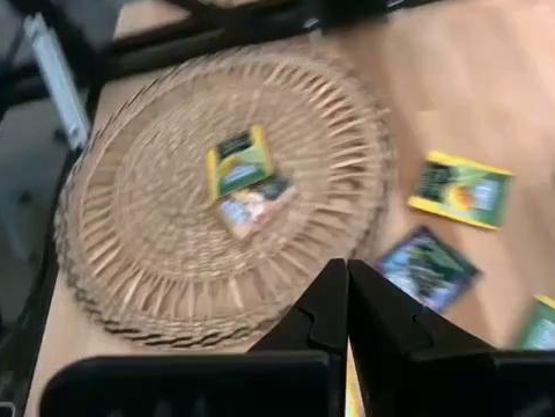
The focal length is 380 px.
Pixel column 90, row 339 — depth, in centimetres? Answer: ~35.5 cm
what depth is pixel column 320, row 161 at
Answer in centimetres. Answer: ~37.4 cm
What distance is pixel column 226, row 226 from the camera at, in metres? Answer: ~0.367 m
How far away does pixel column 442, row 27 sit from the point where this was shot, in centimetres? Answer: ~43.7 cm
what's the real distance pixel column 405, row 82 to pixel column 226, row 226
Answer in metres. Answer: ~0.251 m
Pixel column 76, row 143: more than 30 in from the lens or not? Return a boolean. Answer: false
